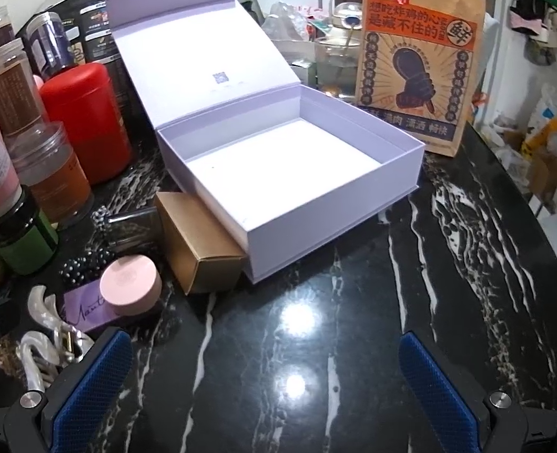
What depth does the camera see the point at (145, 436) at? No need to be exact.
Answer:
18 centimeters.
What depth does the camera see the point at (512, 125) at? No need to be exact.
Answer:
172 centimeters.
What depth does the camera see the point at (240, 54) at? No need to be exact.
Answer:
43 centimeters.
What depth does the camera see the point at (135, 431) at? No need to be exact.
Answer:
18 centimeters.
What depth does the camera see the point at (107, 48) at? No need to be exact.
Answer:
40 centimeters.
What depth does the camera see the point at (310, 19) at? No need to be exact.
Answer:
78 centimeters.
